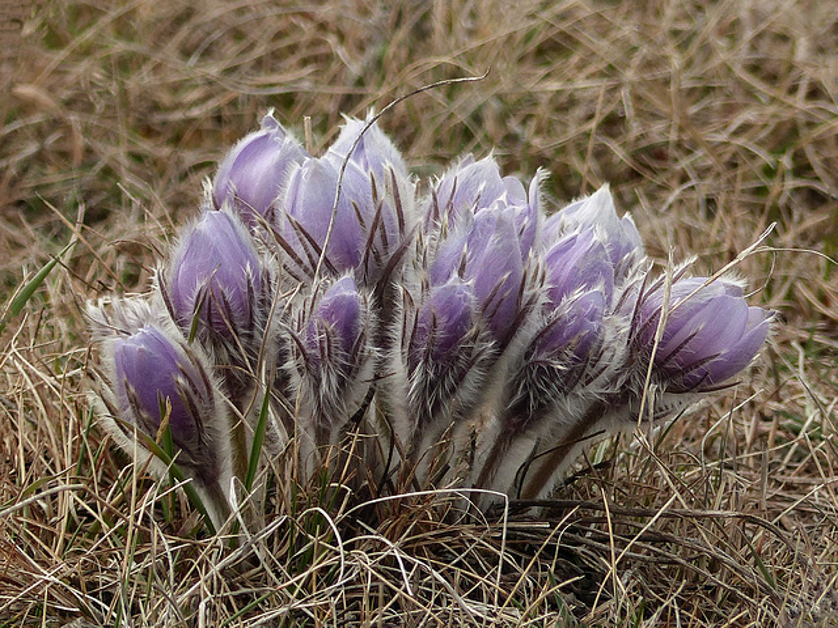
Input: Can you tell how far the prairie crocus at <331, 356> is from the camera? I need it in cm. Format: JSON
Output: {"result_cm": 42.7}
Input: What's the camera depth reading for the clump of plants at <402, 329>? I need it in cm. Format: JSON
Output: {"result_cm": 43.2}
Input: Is the surface at <769, 429> less than 100 centimetres away from where the picture was taken? Format: JSON
Output: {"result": true}
Input: Let me know the depth of the purple flower with hairy stem at <564, 327>. I need it in cm. Format: JSON
Output: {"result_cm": 42.8}
Input: The flower bud with fuzzy hairs at <170, 398> is how far from the camera? I need it in cm. Format: JSON
Output: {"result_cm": 42.9}
Input: The surface at <558, 259> — depth? I need it in cm. Format: JSON
Output: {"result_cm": 44.1}
Input: In this picture, how far from the camera is the surface at <470, 465>? I need it in cm. Format: JSON
Output: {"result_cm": 46.2}
Input: Taking 30 centimetres as the threshold, is the surface at <246, 306> beyond it from the camera? Format: JSON
Output: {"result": true}
